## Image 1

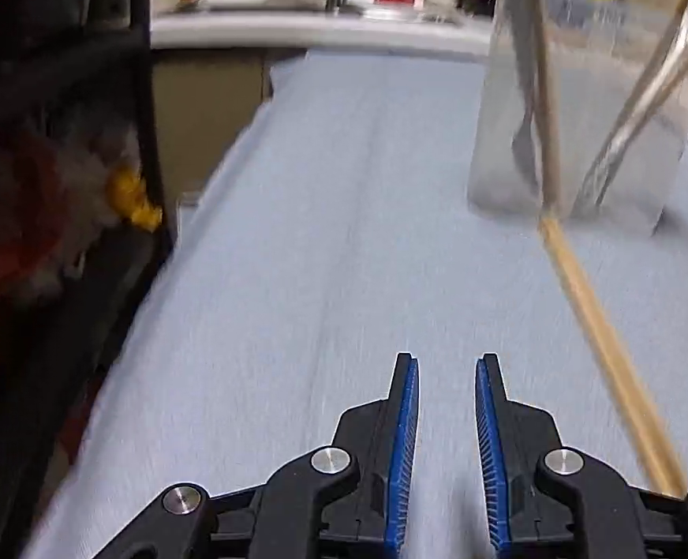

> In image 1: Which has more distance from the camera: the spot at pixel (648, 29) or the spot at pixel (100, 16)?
the spot at pixel (100, 16)
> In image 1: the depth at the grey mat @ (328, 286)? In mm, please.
241 mm
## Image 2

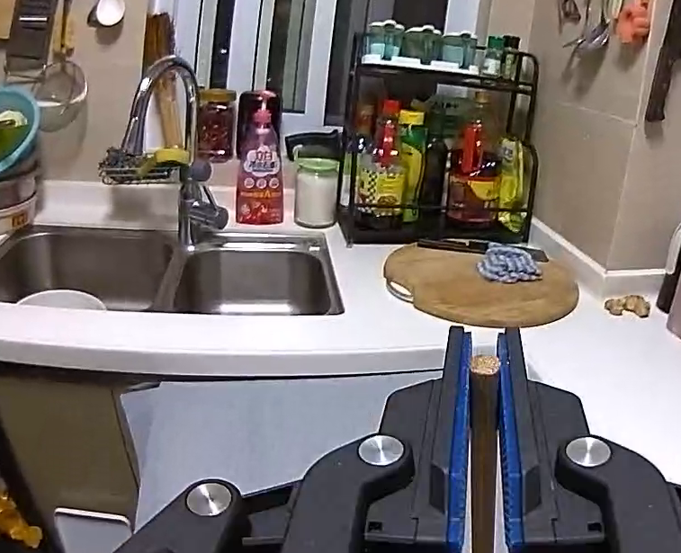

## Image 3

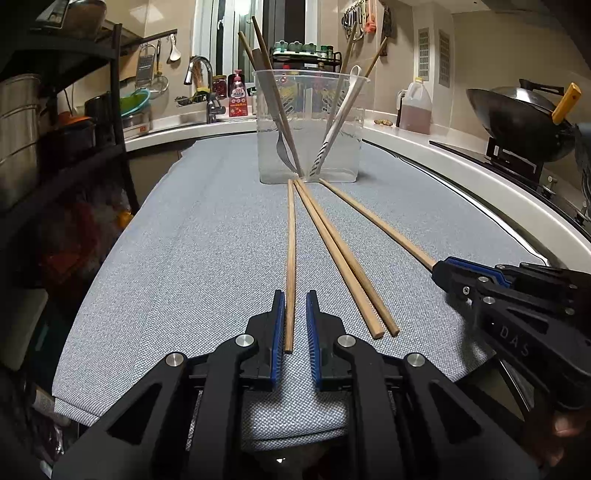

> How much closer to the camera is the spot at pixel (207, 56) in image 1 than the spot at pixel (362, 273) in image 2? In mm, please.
237 mm
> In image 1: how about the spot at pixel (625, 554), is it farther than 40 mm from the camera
yep
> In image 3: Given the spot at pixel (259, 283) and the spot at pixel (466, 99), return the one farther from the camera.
the spot at pixel (466, 99)
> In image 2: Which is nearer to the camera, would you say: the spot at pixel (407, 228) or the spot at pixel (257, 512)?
the spot at pixel (257, 512)
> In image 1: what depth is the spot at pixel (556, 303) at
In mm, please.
231 mm
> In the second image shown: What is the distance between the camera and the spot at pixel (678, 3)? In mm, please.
678 mm
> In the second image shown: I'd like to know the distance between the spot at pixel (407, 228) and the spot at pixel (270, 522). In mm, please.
1078 mm
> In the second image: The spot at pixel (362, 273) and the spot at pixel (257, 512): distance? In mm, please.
907 mm
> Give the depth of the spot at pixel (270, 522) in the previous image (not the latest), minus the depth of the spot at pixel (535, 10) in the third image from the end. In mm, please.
-145 mm
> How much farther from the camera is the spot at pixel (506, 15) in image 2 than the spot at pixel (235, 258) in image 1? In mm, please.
870 mm
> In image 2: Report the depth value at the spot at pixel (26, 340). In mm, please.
692 mm
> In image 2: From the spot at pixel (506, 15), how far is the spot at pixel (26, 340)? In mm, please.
1159 mm
